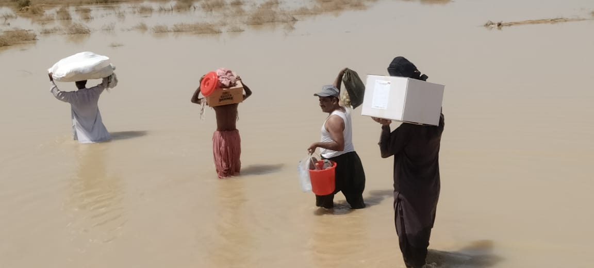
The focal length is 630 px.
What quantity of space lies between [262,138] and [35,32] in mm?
18756

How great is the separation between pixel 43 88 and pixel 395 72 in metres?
10.8

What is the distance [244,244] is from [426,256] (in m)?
1.50

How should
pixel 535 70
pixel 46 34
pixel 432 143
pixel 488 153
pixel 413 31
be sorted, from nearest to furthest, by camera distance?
pixel 432 143 < pixel 488 153 < pixel 535 70 < pixel 413 31 < pixel 46 34

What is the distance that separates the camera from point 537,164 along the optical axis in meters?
6.86

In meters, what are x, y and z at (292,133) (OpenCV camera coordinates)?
(-0.07, 0.00, 8.75)

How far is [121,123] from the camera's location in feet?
32.7

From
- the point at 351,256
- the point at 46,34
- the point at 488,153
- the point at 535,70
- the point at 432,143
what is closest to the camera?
the point at 432,143

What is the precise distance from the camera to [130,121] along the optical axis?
10.1m

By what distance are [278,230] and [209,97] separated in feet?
5.46

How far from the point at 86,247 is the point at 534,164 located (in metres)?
4.66

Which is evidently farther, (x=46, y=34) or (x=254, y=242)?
(x=46, y=34)

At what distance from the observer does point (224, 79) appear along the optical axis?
642cm

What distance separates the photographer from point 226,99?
6.43 metres

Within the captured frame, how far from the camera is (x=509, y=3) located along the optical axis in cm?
2683

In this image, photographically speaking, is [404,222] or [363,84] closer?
[404,222]

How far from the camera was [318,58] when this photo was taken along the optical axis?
15094 mm

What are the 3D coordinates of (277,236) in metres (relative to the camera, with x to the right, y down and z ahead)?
(-0.16, 0.85, 5.26)

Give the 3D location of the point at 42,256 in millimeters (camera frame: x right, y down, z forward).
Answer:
(-2033, 977, 5055)

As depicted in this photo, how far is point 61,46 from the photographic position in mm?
20172

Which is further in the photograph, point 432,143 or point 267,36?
point 267,36

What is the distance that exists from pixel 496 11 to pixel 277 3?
10.9 metres

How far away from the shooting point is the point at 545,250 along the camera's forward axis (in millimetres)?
4719
